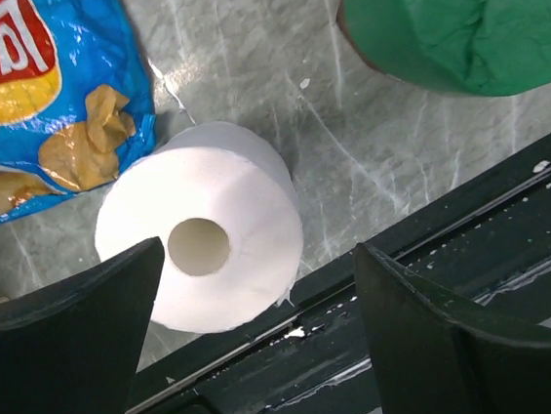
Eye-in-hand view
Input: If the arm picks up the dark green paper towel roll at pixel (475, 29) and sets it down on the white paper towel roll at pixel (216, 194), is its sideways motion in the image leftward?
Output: yes
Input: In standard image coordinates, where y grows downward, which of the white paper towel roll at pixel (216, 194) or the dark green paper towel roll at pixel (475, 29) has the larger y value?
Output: the white paper towel roll
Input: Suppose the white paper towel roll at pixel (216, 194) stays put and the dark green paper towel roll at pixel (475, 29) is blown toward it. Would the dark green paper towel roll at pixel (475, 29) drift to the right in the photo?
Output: no
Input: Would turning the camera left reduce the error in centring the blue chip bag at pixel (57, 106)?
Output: yes
